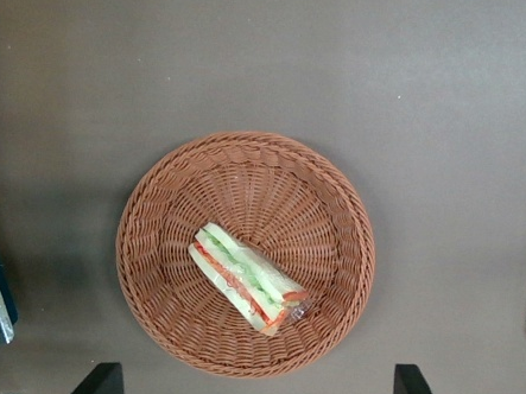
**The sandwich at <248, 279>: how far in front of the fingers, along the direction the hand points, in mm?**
approx. 315 mm

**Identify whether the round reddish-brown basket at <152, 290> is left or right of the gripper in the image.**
left

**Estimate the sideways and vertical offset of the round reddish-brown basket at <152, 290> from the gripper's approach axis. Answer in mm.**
left: 158 mm, down: 92 mm

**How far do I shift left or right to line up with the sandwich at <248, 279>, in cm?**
left: 4 cm

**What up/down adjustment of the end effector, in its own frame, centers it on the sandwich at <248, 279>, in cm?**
down: 6 cm

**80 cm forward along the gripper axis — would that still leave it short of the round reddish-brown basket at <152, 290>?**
nope

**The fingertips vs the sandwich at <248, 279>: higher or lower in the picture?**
lower

